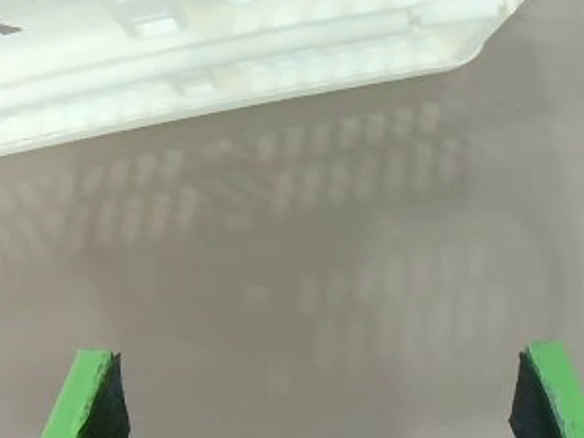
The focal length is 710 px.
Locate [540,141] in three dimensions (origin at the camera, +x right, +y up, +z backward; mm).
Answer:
(103, 31, -280)

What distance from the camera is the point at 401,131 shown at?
0.281m

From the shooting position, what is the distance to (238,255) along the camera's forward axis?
280 mm

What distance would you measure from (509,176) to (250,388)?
136 millimetres

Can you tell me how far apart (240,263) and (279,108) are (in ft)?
0.211

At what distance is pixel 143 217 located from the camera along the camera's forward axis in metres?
0.281

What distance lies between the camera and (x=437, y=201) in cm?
28.0

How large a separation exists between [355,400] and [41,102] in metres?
0.166

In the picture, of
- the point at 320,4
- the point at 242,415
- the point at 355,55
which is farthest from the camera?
the point at 242,415

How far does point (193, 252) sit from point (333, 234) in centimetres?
5.6

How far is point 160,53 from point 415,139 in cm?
12.7

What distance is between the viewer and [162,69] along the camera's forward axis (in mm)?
195

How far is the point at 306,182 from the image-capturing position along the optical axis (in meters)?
0.281

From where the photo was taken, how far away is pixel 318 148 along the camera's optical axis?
0.922 ft

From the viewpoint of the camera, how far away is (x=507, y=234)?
0.279 metres

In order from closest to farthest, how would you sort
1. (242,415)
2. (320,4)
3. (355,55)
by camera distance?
1. (320,4)
2. (355,55)
3. (242,415)

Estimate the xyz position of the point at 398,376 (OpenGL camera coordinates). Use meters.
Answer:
(0.043, -0.064, -0.278)

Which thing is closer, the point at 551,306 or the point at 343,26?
the point at 343,26

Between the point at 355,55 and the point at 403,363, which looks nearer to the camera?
the point at 355,55

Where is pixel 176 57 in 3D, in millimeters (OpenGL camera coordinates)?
(-32, 44, -190)

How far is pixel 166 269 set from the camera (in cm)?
28.0

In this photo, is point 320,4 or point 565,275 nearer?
point 320,4

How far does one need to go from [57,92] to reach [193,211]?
0.314ft
